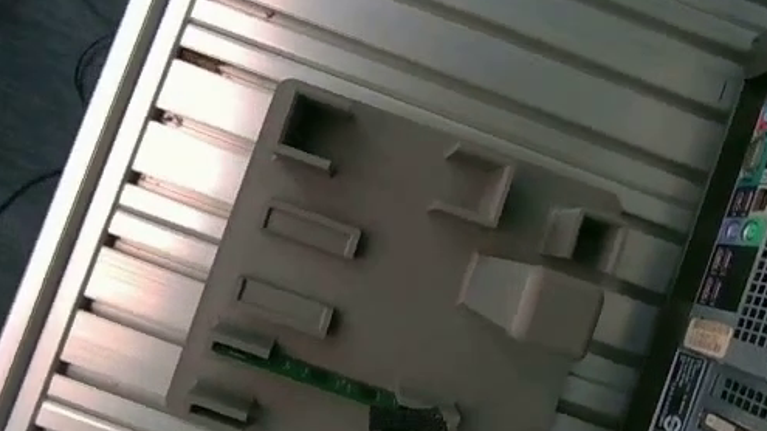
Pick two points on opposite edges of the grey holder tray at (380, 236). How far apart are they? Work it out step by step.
Physical size ≈ 21.6 cm
Opposite edges: (222, 243), (569, 367)
Size in pixels = √((569 - 222)² + (367 - 243)²) = 368 px
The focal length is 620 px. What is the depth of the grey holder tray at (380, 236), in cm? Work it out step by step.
Depth = focal length · physical size / size in pixels = 620 · 21.6 / 368 = 36.4 cm
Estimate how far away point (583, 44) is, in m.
0.37
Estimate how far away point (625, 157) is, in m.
0.37
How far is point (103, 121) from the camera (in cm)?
36.2
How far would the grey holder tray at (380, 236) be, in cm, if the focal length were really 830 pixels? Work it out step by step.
Depth = focal length · physical size / size in pixels = 830 · 21.6 / 368 = 48.7 cm
